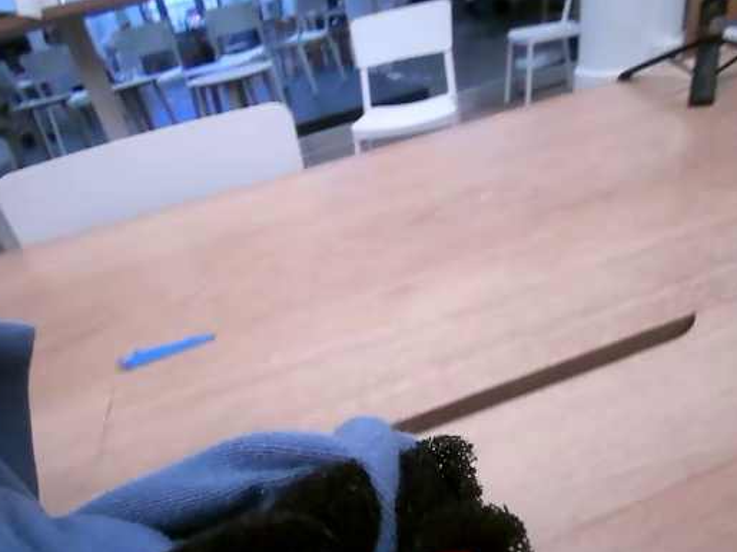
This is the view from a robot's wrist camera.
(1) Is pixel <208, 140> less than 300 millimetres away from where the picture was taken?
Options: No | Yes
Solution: No
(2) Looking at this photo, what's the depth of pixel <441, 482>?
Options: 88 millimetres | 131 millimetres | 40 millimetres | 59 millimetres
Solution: 88 millimetres
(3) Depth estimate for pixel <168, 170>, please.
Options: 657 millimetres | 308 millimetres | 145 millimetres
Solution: 657 millimetres
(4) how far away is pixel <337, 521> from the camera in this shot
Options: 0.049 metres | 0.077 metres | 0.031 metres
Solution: 0.077 metres
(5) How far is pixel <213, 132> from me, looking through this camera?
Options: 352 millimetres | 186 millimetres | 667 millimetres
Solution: 667 millimetres
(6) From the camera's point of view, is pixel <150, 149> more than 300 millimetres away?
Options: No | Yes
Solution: Yes
